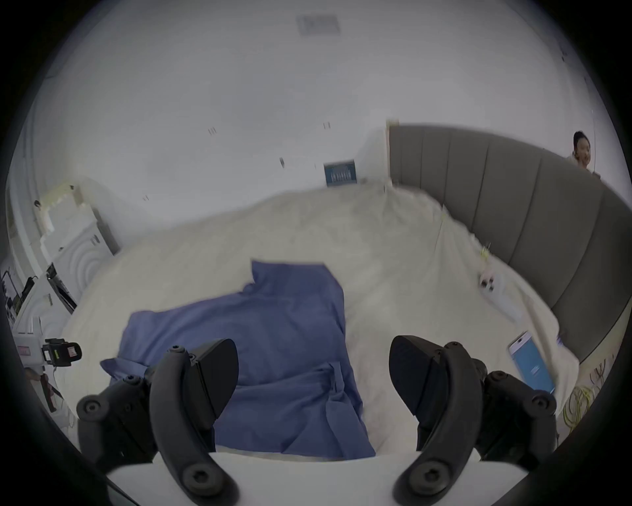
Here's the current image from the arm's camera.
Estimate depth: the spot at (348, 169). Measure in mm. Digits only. 987
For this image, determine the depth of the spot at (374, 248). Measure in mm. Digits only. 460
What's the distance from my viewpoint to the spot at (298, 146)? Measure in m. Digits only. 0.892
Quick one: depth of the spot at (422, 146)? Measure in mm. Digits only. 556
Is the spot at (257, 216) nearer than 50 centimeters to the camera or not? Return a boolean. False
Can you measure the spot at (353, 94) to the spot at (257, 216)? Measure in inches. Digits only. 32.2
